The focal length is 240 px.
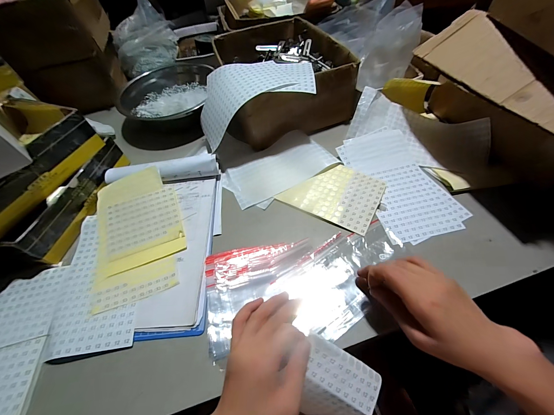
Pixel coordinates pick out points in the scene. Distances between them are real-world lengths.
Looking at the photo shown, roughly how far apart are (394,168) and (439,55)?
19.7 centimetres

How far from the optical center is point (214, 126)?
47.4 centimetres

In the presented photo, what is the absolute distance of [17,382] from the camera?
29.8 centimetres

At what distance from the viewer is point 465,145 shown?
0.462 metres

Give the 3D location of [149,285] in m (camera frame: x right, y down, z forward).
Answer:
(-0.192, 0.118, 0.363)

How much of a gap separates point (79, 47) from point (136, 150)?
14.38 inches

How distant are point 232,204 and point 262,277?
0.516 feet

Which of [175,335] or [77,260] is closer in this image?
[175,335]

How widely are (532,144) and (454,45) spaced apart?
0.207 meters

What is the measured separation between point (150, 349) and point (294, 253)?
234mm

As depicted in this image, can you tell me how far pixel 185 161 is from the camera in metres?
0.467

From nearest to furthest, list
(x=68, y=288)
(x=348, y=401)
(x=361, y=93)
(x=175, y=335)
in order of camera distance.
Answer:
(x=348, y=401), (x=175, y=335), (x=68, y=288), (x=361, y=93)

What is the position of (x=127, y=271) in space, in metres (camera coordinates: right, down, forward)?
(-0.234, 0.100, 0.375)

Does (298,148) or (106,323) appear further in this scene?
(298,148)

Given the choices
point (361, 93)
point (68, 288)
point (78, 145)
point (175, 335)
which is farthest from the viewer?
point (361, 93)

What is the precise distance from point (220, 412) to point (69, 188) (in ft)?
1.350

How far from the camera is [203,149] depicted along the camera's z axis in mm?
536

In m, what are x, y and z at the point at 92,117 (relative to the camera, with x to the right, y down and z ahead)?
(-0.486, -0.238, 0.630)

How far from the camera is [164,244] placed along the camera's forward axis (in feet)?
1.315

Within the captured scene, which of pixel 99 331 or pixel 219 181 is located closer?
pixel 99 331

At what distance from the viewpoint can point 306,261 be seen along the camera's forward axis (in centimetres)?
36.8

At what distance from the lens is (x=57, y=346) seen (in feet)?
1.034

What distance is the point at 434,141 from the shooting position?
479 millimetres
